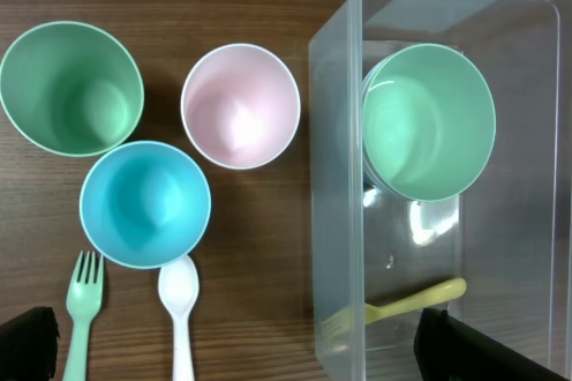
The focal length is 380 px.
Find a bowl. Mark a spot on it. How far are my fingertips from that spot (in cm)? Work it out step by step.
Where the fingertips would meet: pixel (234, 326), depth ≈ 9.5 cm
Bowl: pixel (427, 121), depth ≈ 33.1 cm
Forward = object depth - fingertip depth = 33.1 - 9.5 = 23.6 cm
Right of the fingertips ≈ 16.9 cm
Down from the fingertips ≈ -9.8 cm
Straight-line distance = √(forward² + right² + down²) = √(23.6² + 16.9² + (-9.8)²) = 30.6 cm
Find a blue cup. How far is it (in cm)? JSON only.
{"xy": [145, 202], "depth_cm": 30.0}
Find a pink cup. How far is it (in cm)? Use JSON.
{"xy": [240, 106], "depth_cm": 31.1}
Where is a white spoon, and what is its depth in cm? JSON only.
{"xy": [180, 320], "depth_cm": 30.8}
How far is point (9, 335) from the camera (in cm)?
7.7
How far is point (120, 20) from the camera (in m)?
0.292
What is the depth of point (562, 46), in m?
0.276
